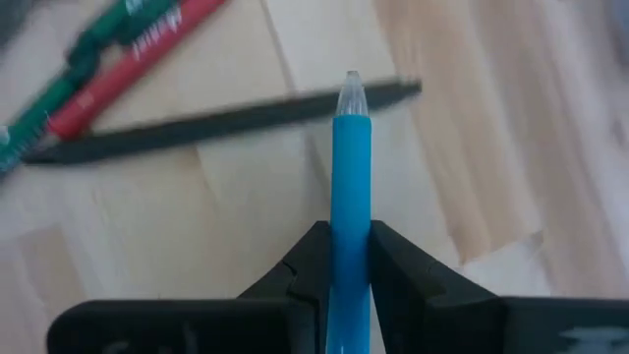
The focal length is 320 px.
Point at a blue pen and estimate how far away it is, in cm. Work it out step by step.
Location: (350, 217)
Edges: (332, 212), (370, 213)
Size in the image = √((370 − 332)² + (213 − 212)²) = 38 px
Actual size ≈ 1.1 cm
Distance = focal length × actual size / size in the image = 320 × 1.1 / 38 = 9.3 cm
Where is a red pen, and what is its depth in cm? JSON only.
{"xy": [73, 118], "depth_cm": 10.7}
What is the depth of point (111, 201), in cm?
11.0
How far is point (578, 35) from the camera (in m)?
0.149
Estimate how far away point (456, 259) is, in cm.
13.3
